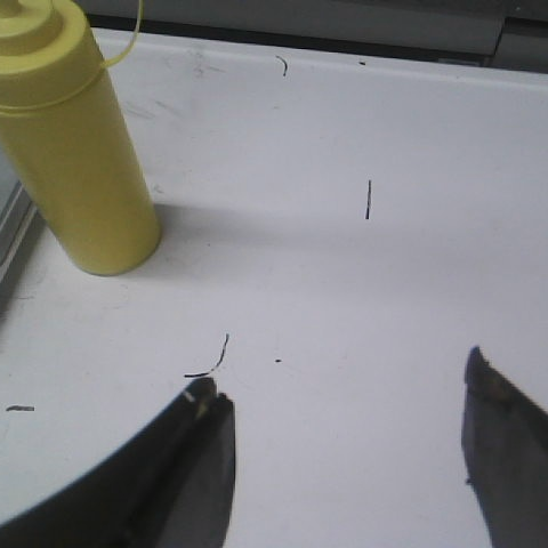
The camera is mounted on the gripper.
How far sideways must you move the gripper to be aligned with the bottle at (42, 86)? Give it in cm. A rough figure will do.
Left 13 centimetres.
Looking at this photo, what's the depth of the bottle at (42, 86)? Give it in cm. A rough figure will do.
Around 25 centimetres.
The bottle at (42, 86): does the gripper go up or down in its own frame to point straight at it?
Up.
